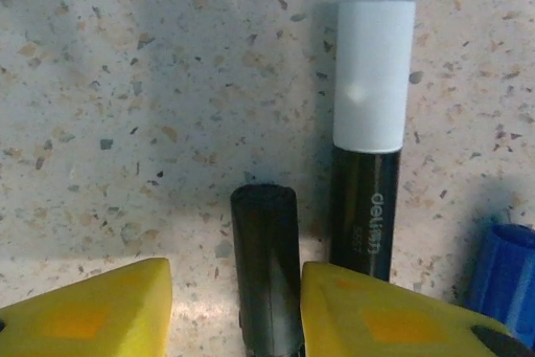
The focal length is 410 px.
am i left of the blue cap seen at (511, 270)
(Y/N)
Y
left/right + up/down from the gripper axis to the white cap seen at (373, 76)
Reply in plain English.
The in-plane displacement from the gripper axis to the white cap seen at (373, 76) amounts to 0.027 metres to the right and 0.046 metres up.
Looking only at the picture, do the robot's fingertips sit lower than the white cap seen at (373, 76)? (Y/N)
Y.
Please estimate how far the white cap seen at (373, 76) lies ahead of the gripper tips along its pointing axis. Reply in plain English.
To be level with the white cap seen at (373, 76), the gripper must still advance 0.011 metres.
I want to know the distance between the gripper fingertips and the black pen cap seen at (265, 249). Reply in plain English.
Distance from the claw tips to the black pen cap seen at (265, 249) is estimated at 0.012 metres.
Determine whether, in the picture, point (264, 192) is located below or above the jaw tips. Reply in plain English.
In the picture, point (264, 192) is above the jaw tips.
